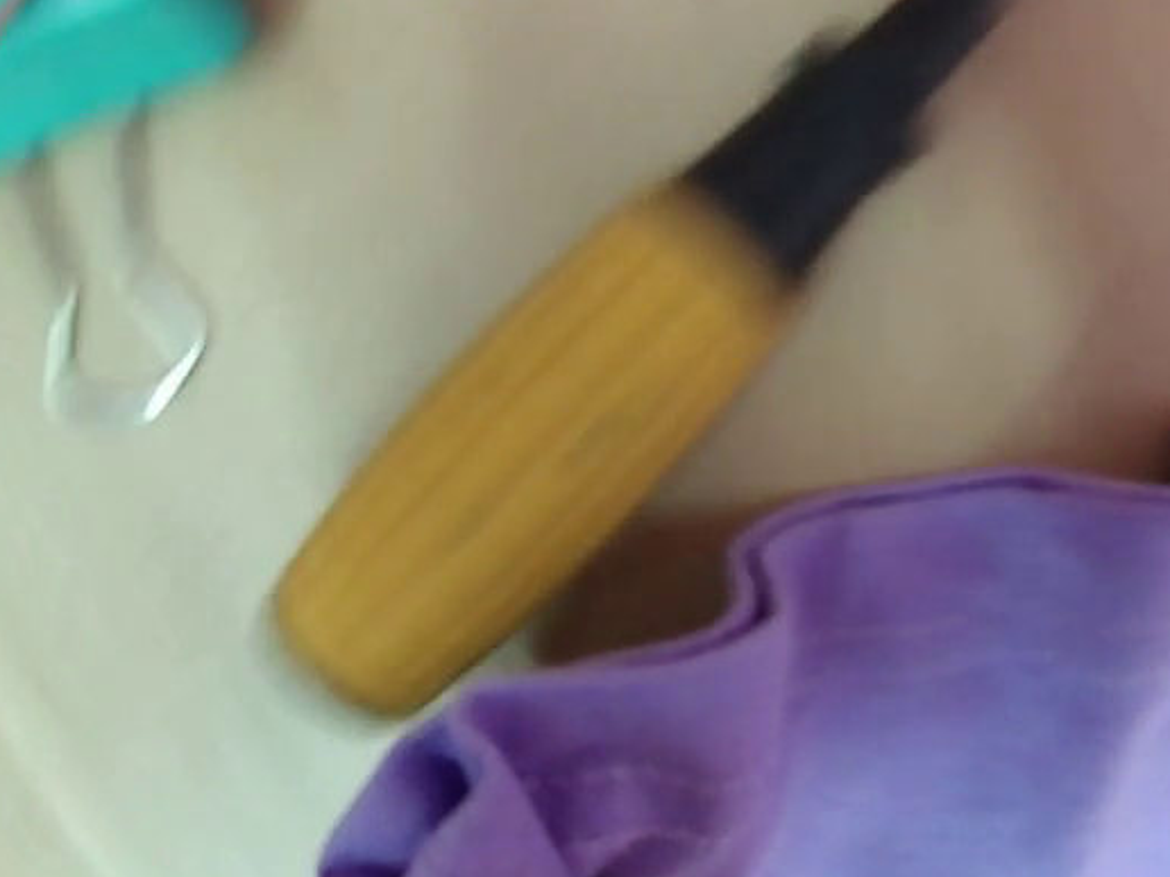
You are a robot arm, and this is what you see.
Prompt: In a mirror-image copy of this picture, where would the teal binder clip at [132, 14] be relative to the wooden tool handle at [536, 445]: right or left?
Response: right

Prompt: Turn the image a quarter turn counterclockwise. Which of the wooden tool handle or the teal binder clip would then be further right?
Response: the wooden tool handle

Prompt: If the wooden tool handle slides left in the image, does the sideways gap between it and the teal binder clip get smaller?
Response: yes

